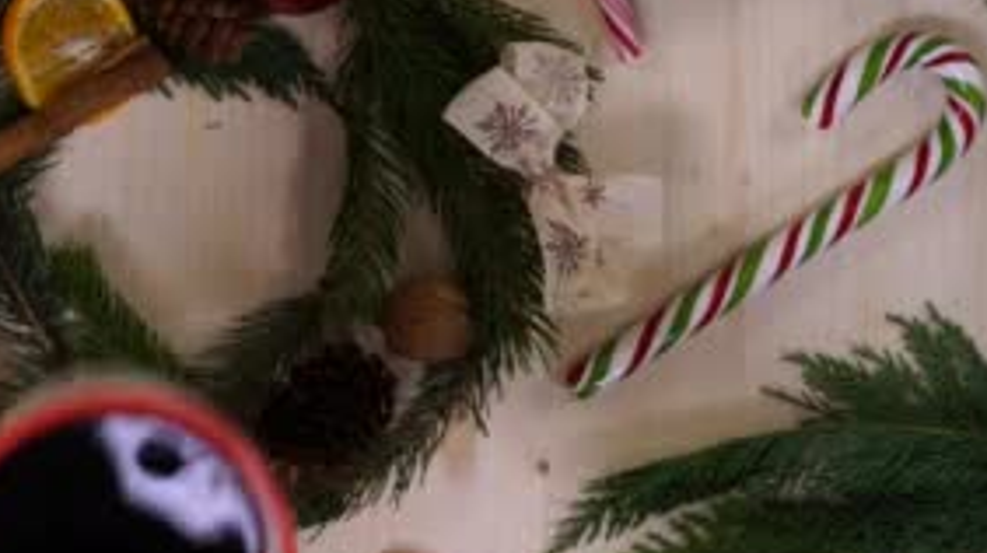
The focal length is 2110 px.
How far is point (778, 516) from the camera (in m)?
0.739
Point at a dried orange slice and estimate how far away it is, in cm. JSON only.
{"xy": [61, 33], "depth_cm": 72.2}
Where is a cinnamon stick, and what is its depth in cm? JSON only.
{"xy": [64, 113], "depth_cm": 72.3}
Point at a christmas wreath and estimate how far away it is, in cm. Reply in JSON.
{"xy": [369, 92], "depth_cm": 73.6}
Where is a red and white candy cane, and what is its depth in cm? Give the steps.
Pixel: (820, 218)
Edge pixels: (579, 393), (971, 57)
Apparent span = sqrt((971 - 579)^2 + (393 - 57)^2) = 516 px
Physical span ≈ 18.1 cm
Depth = focal length * physical span / apparent span = 2110 * 18.1 / 516 = 74.0 cm
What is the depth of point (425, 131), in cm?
72.9
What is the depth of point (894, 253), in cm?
76.0
